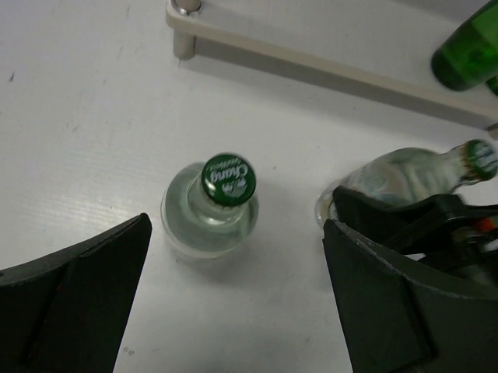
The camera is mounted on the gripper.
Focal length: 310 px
### Along the approach direction, how far is the green cap at (227, 175) past the fingertips, in centimeters?
Approx. 1.5 centimeters

### Along the approach direction, how far is the green bottle at (464, 62) past the fingertips, in centimeters?
Approx. 23.4 centimeters

### What's the left-right separation from the fingertips to the green cap at (227, 175), in centimeters?
Left by 0.4 centimeters

### Relative to my gripper, is the green bottle at (464, 62) on the left or the right?
Right

